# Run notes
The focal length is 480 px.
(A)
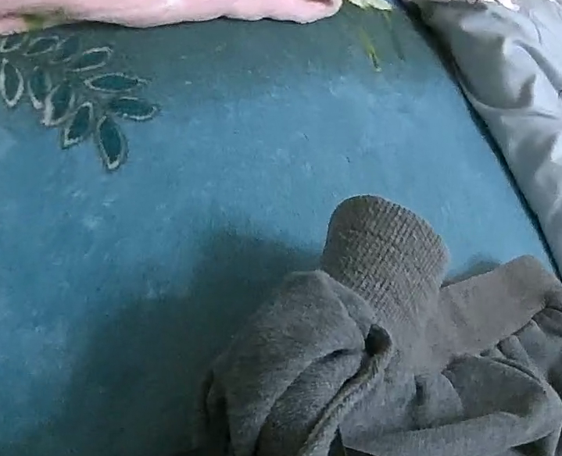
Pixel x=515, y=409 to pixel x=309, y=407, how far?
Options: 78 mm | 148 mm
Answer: 148 mm
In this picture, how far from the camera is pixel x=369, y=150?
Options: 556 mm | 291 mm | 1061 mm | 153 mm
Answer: 291 mm
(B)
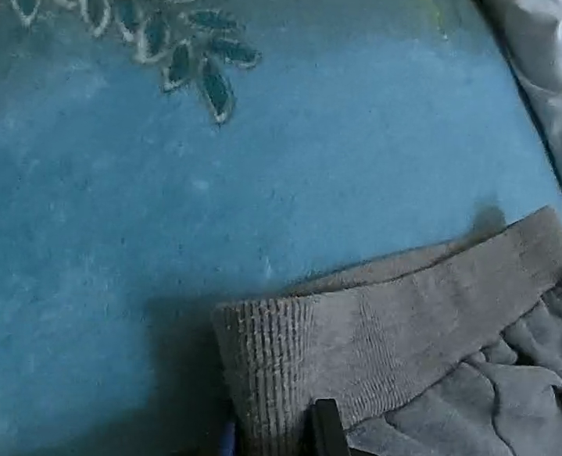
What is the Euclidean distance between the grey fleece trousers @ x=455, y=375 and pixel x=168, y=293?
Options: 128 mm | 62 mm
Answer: 128 mm
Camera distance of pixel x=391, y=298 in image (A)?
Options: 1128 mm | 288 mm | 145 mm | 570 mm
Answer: 145 mm
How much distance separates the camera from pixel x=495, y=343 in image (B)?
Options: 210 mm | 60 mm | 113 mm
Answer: 210 mm
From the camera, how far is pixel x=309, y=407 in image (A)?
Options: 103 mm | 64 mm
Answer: 103 mm
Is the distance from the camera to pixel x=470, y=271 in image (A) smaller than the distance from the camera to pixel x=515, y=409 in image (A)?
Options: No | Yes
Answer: No
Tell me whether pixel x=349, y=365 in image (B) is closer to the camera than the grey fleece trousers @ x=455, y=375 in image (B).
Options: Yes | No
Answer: Yes
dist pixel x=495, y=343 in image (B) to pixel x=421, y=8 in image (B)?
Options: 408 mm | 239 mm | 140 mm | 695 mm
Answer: 239 mm
